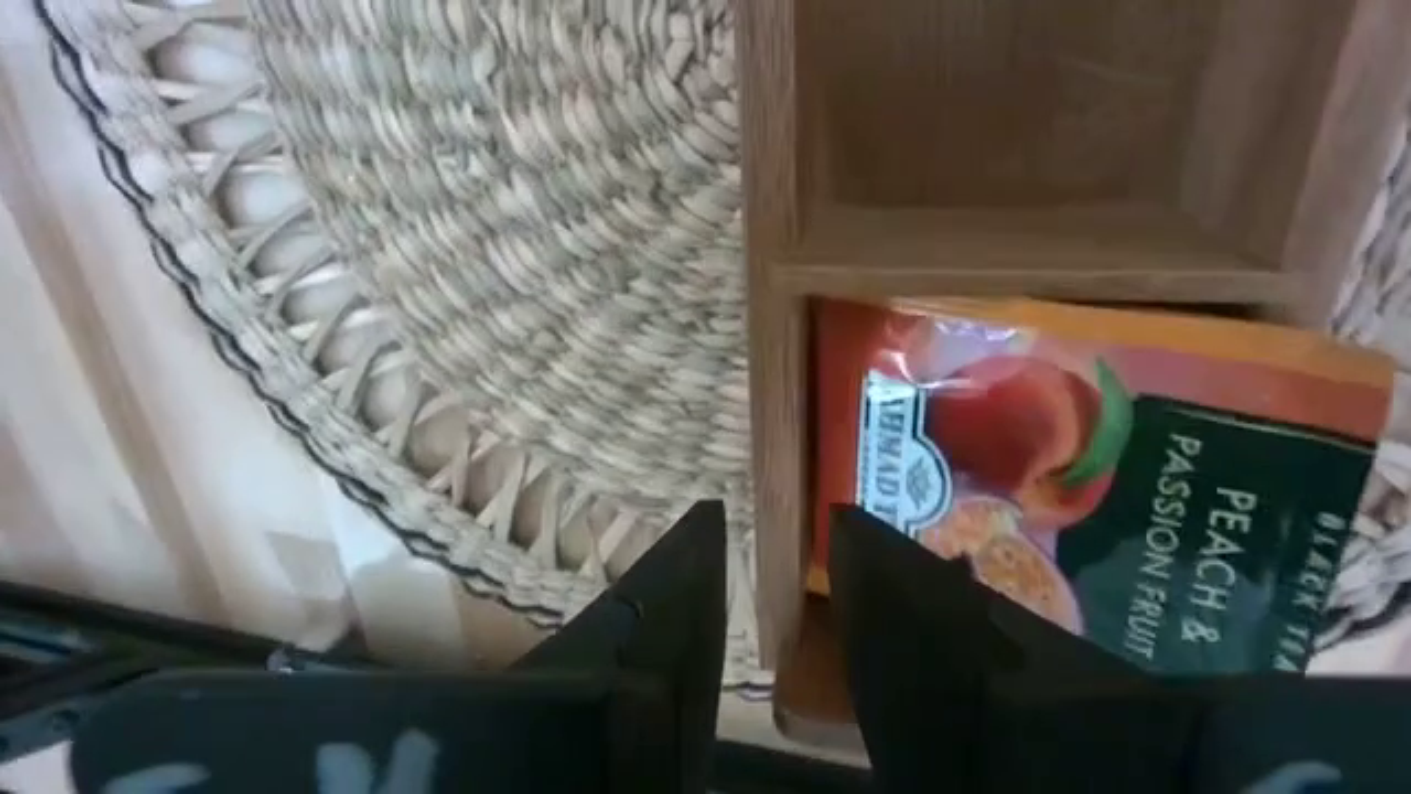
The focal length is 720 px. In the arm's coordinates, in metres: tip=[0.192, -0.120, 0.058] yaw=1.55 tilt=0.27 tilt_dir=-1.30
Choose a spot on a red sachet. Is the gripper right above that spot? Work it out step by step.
Red sachet: at (1083, 497)
Spot straight below the gripper: (795, 467)
Error right in the picture ~ 0.045 m
Error up in the picture ~ 0.005 m (measured parallel to the ground, though from here the point appears below the landing spot)
Picture right, in the arm's axes = (cos(yaw), sin(yaw)) = (cos(1.55), sin(1.55)) = (0.021, 1.000)
Picture up, in the arm's axes = (-sin(yaw), cos(yaw)) = (-1.000, 0.021)
Move = error right * picture right + error up * picture up = 0.045 * (0.021, 1.000) + 0.005 * (-1.000, 0.021) = (-0.004, 0.045) m
Goal = tip + move = (0.192, -0.120) + (-0.004, 0.045) = (0.188, -0.075) m
Distance to move = sqrt((-0.004)**2 + 0.045**2) = 0.045 m
Lined up (within 0.02 m)? 0.045 >= 0.02, so no
